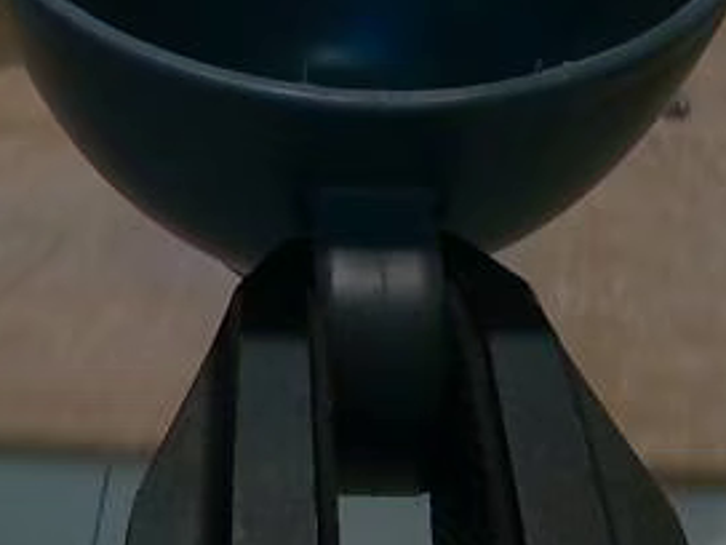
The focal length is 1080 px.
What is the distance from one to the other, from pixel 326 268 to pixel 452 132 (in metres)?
0.016

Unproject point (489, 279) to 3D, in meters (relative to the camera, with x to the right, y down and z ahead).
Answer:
(0.011, 0.000, 0.095)

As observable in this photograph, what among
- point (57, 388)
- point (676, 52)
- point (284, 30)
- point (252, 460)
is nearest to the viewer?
point (252, 460)

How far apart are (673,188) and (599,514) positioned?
29.0cm

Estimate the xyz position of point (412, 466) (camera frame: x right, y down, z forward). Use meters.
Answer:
(0.004, 0.016, 0.094)

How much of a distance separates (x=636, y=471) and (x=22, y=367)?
0.646ft

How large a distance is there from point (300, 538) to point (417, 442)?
2.4 centimetres

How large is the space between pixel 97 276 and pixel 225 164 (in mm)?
186

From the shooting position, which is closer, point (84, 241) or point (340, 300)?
point (340, 300)

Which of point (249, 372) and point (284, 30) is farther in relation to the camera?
point (284, 30)

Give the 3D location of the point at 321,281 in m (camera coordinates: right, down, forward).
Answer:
(-0.004, 0.001, 0.094)

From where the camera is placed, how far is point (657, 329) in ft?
0.965

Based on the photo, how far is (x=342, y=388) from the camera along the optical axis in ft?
0.296

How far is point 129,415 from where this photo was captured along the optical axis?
24.2cm

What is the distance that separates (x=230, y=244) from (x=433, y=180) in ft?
0.090

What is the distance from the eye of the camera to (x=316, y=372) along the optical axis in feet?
0.270

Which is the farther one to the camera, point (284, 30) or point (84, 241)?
point (84, 241)

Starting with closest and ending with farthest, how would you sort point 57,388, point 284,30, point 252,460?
point 252,460, point 284,30, point 57,388

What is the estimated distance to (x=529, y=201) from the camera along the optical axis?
113mm

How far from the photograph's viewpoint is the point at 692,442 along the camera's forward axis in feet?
0.868

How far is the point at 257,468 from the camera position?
0.074 meters

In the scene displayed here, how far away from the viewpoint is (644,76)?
102 mm

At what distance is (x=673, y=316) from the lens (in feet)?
0.981
